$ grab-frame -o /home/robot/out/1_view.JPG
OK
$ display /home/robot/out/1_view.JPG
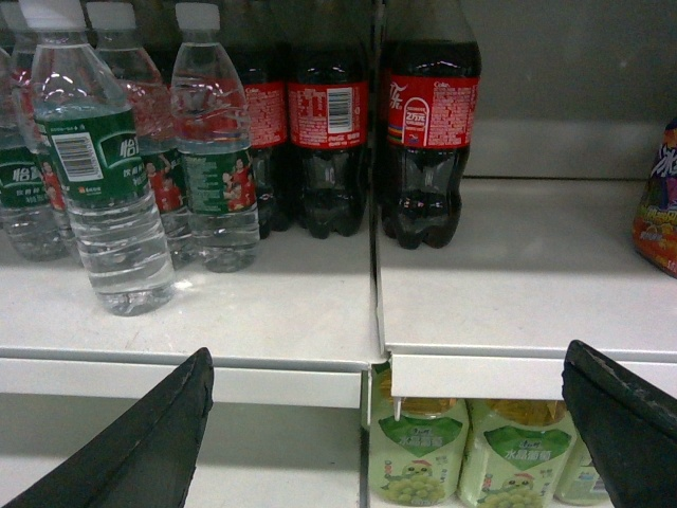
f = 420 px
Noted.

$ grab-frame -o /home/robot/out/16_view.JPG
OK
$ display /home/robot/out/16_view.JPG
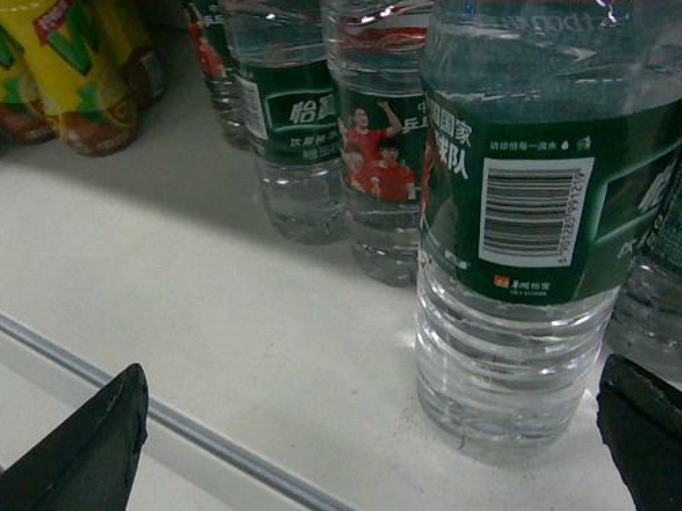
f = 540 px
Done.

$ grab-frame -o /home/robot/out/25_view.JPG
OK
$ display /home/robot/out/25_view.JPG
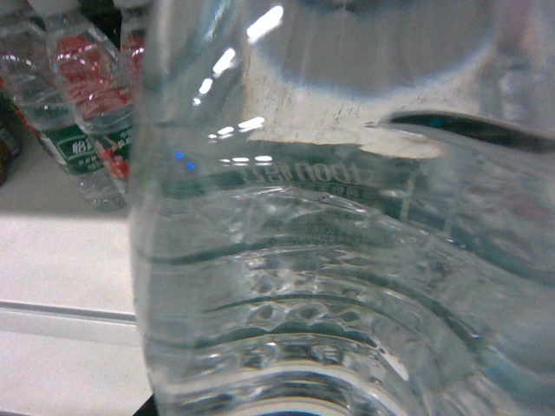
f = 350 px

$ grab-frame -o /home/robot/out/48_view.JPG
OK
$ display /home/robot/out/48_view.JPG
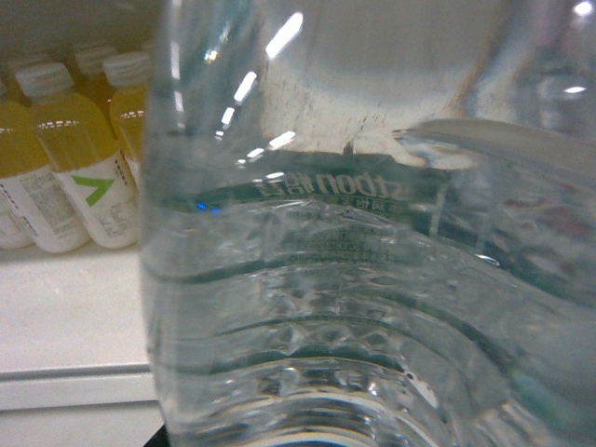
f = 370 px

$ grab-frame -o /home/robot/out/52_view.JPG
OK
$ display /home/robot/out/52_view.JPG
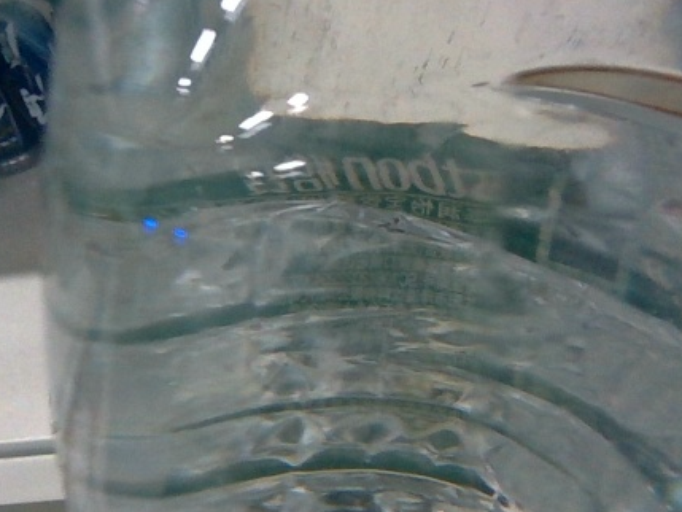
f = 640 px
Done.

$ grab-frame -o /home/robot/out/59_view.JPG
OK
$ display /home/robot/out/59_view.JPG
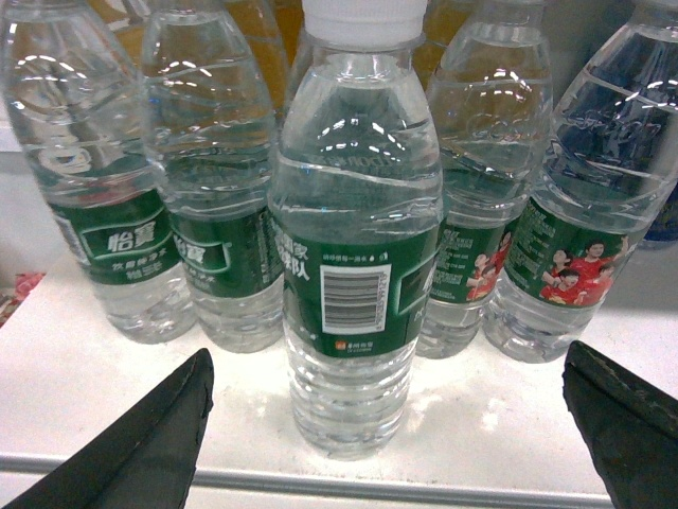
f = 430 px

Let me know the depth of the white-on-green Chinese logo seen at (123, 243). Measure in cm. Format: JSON {"result_cm": 22.9}
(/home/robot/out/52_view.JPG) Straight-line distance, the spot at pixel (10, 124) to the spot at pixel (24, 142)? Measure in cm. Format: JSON {"result_cm": 1.9}
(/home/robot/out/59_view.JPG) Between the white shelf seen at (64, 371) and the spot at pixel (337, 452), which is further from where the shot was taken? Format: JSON {"result": "white shelf seen at (64, 371)"}
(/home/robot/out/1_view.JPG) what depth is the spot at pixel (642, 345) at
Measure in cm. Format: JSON {"result_cm": 30.8}
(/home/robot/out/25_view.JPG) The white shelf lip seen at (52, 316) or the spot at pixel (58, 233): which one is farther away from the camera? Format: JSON {"result": "spot at pixel (58, 233)"}
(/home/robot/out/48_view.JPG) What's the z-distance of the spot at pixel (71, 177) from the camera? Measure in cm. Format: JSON {"result_cm": 34.9}
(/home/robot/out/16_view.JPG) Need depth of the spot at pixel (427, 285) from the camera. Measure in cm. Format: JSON {"result_cm": 17.1}
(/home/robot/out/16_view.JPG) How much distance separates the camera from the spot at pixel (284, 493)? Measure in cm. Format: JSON {"result_cm": 22.9}
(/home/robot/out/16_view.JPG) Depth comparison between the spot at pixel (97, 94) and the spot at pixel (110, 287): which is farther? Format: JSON {"result": "spot at pixel (97, 94)"}
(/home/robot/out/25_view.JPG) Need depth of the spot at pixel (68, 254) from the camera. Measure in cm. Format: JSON {"result_cm": 37.6}
